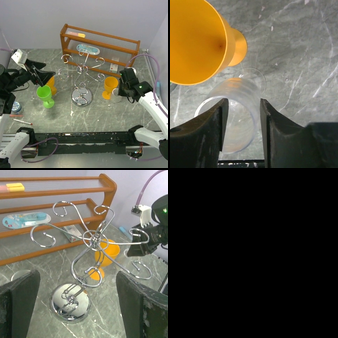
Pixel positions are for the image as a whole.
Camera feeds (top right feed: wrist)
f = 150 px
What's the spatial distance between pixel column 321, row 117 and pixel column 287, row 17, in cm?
21
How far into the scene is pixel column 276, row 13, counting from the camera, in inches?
11
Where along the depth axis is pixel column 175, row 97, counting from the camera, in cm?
33
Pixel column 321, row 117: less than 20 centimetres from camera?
No
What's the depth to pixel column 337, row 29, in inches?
11
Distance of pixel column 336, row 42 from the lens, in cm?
28
